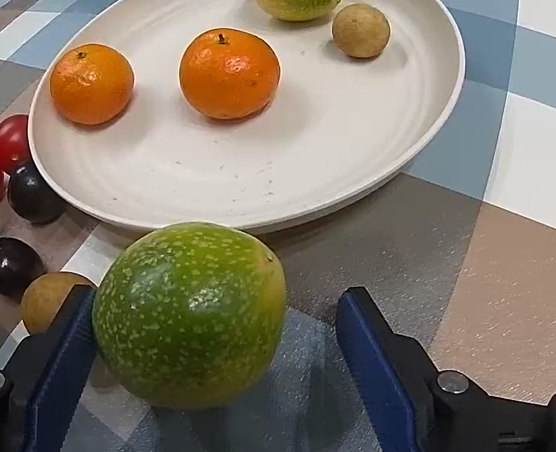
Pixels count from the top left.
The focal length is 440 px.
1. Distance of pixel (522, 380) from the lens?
~4.6 inches.
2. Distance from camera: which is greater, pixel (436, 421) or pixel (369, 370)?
Pixel (369, 370).
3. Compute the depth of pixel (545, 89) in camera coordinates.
~7.1 inches.
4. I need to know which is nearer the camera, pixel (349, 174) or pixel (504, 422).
Pixel (504, 422).
